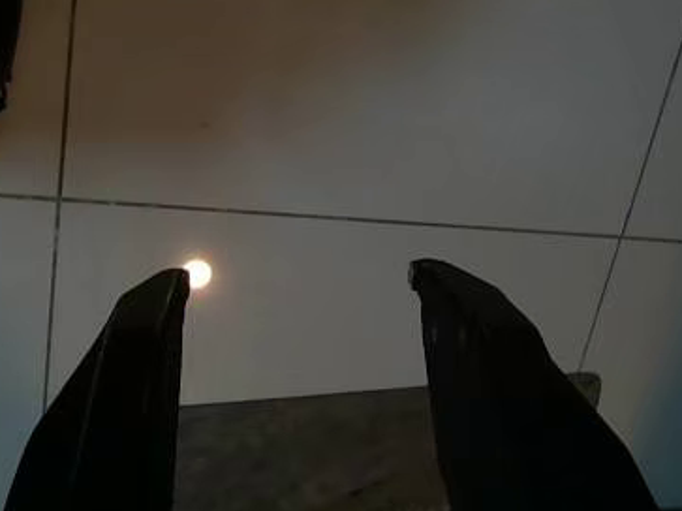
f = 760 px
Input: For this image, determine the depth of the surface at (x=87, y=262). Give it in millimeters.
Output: 649
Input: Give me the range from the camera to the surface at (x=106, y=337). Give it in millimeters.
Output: 89
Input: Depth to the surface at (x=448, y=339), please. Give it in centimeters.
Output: 9.8
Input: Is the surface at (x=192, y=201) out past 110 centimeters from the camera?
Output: no
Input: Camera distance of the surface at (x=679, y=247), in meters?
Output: 0.873
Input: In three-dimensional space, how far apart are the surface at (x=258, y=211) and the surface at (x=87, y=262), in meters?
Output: 0.157
